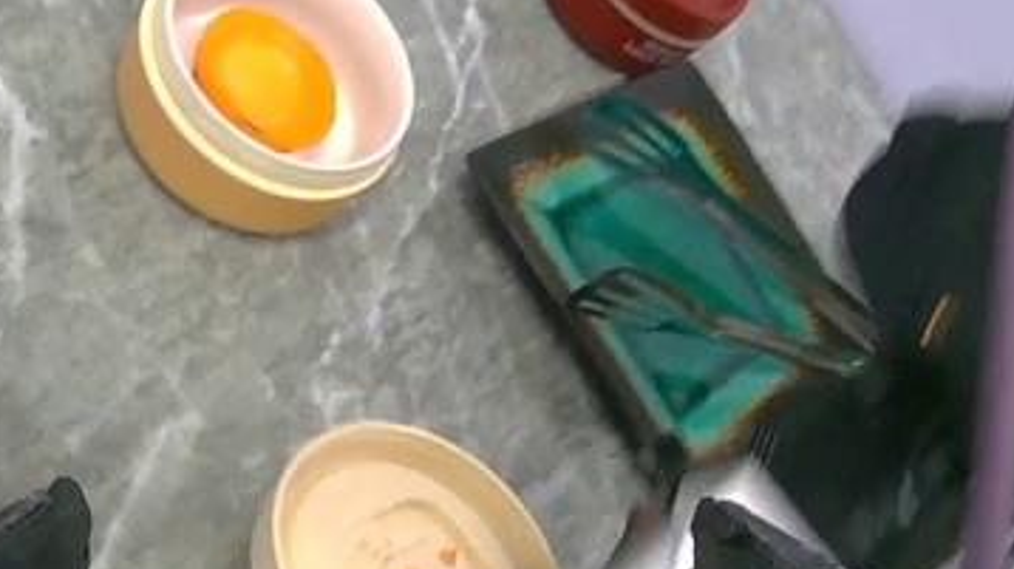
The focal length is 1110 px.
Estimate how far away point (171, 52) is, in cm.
40.9
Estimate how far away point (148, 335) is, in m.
0.425
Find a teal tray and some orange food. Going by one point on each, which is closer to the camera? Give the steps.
Teal tray: pixel (638, 191), depth ≈ 59.7 cm
Orange food: pixel (264, 75), depth ≈ 44.6 cm
Depths: 44.6 < 59.7
Closer to the camera: orange food
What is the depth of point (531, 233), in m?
0.533
